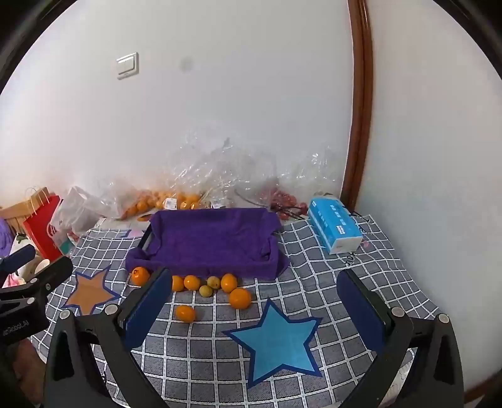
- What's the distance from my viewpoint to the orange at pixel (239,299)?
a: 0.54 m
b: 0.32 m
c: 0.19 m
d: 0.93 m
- b
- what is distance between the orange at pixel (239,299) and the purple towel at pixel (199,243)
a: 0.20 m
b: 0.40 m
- a
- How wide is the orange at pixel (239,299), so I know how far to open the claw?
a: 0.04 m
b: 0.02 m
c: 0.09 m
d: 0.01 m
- a
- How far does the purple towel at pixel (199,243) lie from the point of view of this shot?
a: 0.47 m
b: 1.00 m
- a
